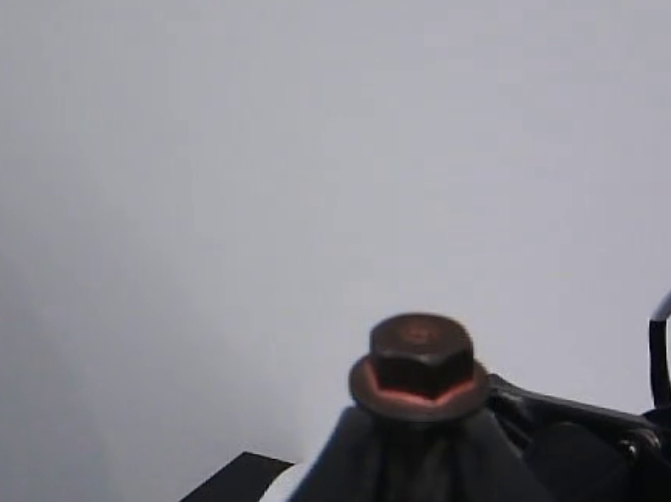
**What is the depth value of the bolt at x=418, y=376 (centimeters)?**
9.7cm.

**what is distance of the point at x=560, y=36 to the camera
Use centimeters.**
61.7cm.

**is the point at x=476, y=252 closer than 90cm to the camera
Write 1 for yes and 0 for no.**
1

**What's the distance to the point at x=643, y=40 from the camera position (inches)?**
23.2in.

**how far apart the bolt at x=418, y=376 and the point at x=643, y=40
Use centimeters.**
57.6cm.

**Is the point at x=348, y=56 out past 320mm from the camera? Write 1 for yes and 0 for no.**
1

